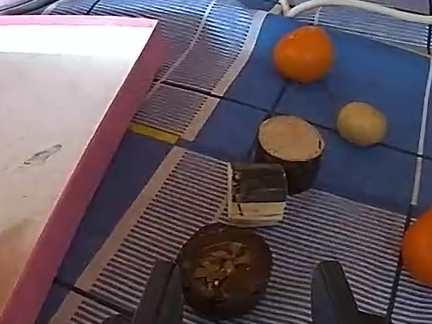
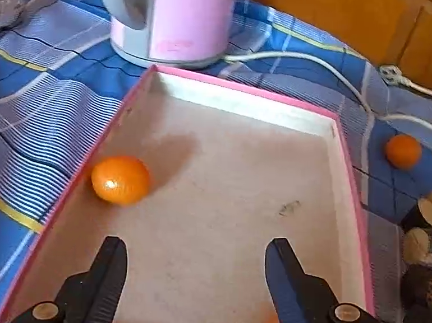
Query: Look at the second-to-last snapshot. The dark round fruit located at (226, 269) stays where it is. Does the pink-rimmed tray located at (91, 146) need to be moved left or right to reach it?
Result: Right
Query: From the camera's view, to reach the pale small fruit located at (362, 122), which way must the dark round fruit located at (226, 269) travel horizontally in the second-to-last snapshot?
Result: Right
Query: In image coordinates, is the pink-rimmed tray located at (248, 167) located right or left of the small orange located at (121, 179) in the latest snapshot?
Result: Right
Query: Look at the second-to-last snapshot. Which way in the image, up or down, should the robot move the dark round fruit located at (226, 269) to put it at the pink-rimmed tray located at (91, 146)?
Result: Up
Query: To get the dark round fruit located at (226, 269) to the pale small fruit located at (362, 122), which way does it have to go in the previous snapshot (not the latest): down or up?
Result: Up
